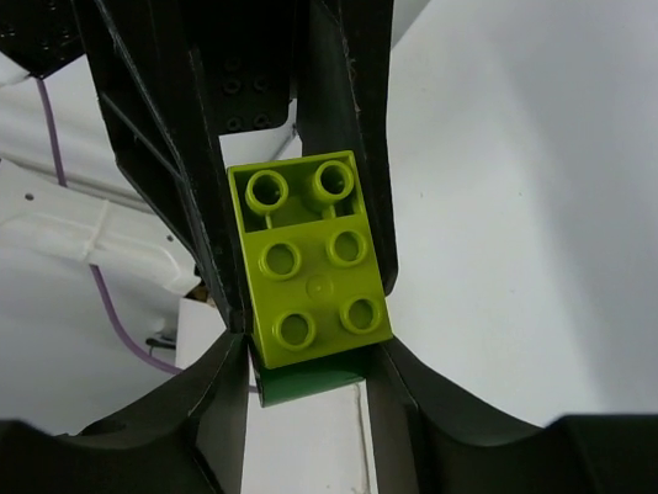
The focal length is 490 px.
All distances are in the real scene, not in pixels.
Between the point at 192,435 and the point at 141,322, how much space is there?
1417mm

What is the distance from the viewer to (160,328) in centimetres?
141.0

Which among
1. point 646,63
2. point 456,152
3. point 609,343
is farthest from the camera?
point 456,152

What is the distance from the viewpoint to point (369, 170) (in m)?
0.120

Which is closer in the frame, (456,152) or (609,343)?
(609,343)

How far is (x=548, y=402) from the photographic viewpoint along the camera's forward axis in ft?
1.008

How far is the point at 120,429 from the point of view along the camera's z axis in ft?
0.234

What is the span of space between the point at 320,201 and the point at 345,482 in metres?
0.410

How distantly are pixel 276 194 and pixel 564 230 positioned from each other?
27.6cm

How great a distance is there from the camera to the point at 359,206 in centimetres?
11.7

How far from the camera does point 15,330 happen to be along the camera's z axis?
51.79 inches

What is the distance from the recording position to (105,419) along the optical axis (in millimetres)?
76

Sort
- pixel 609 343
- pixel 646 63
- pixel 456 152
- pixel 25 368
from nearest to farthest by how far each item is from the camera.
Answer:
1. pixel 609 343
2. pixel 646 63
3. pixel 456 152
4. pixel 25 368

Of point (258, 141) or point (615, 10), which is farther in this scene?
point (258, 141)

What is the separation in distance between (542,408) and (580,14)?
289mm

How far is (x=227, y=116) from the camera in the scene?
16.3 centimetres

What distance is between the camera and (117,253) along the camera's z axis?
441 millimetres

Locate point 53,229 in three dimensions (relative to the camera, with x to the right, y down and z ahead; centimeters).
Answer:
(-23.9, -1.5, 41.4)

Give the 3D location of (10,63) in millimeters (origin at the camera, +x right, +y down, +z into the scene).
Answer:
(-153, -88, 230)

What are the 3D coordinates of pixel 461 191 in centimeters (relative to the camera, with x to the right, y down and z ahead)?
(11.6, -4.8, 42.9)

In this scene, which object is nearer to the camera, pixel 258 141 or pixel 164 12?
pixel 164 12

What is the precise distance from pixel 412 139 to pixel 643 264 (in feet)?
0.916

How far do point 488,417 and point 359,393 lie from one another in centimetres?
40.9
